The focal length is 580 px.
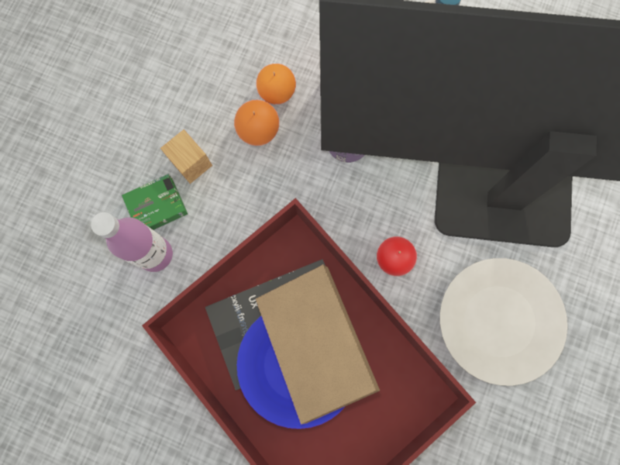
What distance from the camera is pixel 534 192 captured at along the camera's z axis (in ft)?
2.805

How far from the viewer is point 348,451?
0.892 meters

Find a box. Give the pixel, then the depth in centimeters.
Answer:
(156, 202), 95.5 centimeters

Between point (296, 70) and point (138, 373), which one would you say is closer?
point (138, 373)

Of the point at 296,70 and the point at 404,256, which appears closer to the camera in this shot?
the point at 404,256

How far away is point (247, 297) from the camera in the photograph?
3.014 ft

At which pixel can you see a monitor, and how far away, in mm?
(477,106), 660 mm

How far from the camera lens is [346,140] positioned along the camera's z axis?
812 millimetres

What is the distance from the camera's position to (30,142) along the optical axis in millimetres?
1009

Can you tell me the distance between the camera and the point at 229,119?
100.9 cm

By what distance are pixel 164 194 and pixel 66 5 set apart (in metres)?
0.418

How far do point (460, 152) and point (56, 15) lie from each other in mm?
766

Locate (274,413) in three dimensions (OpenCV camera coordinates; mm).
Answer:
(-51, 264, 851)

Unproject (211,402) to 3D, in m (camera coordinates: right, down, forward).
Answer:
(-0.145, 0.252, 0.864)

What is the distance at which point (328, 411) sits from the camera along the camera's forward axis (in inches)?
31.46

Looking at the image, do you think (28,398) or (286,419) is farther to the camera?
(28,398)

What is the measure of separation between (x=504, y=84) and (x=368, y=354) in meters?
0.481

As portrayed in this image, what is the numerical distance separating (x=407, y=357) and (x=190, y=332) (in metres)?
0.347

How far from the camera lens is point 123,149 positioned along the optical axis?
3.289 ft

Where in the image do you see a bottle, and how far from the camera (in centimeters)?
[133, 242], 80.2 centimeters
